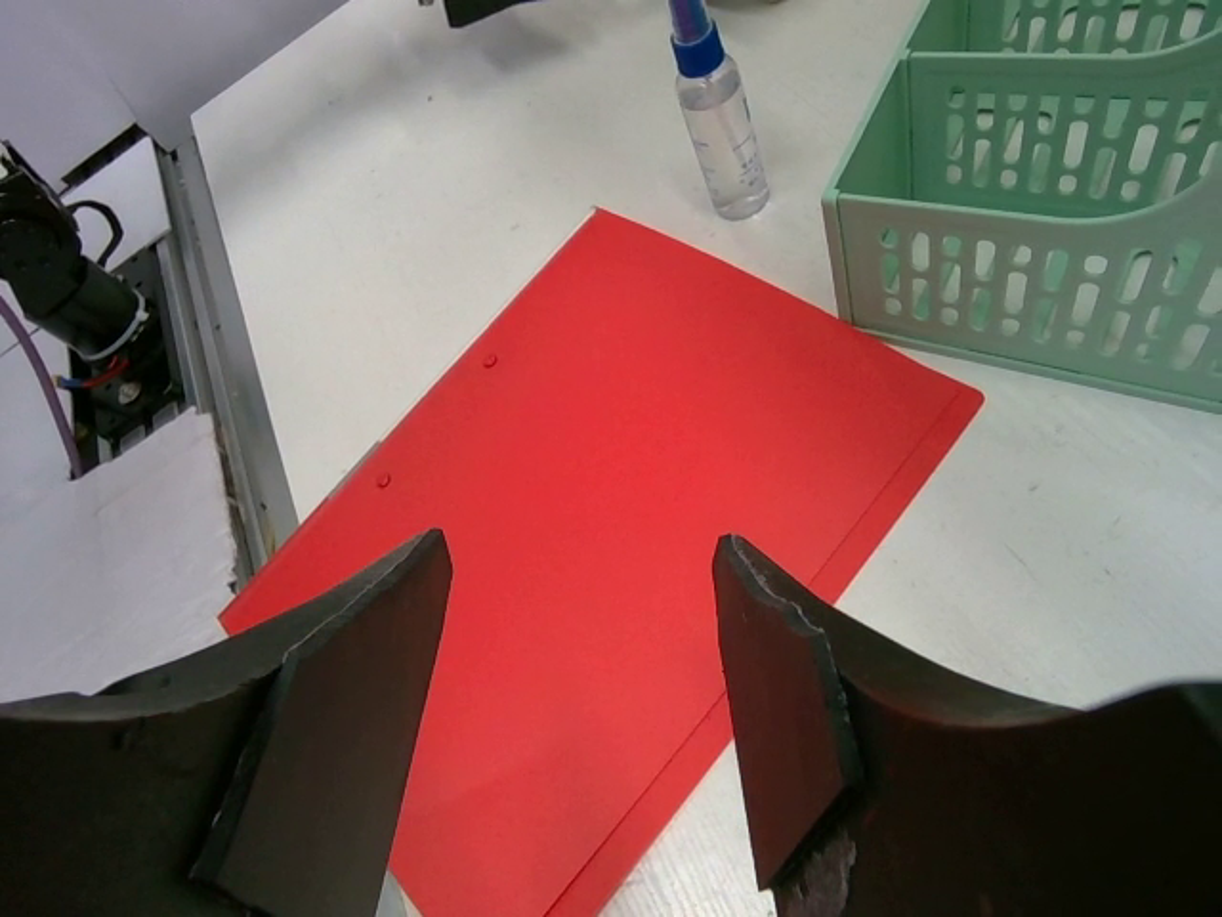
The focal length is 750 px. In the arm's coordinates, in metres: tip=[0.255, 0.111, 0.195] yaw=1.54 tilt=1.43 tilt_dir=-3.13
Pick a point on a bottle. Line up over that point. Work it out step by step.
Bottle: at (711, 81)
Going straight down, the gripper lands at: (742, 732)
Offset right in the picture ≈ 0.027 m, ignoring height (the point only appears left of the landing spot because of the viewpoint)
Offset up in the picture ≈ 0.276 m
Picture right, in the arm's axes = (cos(yaw), sin(yaw)) = (cos(1.54), sin(1.54)) = (0.031, 1.000)
Picture up, in the arm's axes = (-sin(yaw), cos(yaw)) = (-1.000, 0.031)
Move = offset right × picture right + offset up × picture up = 0.027 × (0.031, 1.000) + 0.276 × (-1.000, 0.031) = (-0.275, 0.036) m
New position = tip + move = (0.255, 0.111) + (-0.275, 0.036) = (-0.020, 0.147) m
Distance to move = √((-0.275)² + 0.036²) = 0.277 m
Lined up already (within 0.02 m)? 0.277 ≥ 0.02, so no
